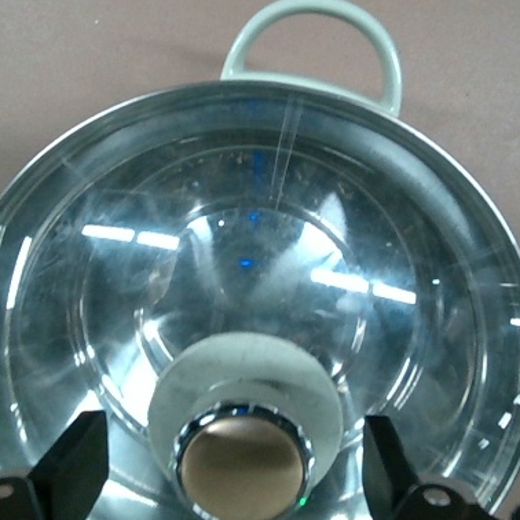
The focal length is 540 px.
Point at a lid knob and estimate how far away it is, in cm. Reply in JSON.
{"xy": [237, 464], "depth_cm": 15.1}
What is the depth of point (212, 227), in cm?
21.8
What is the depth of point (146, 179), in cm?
21.0
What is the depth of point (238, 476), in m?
0.152
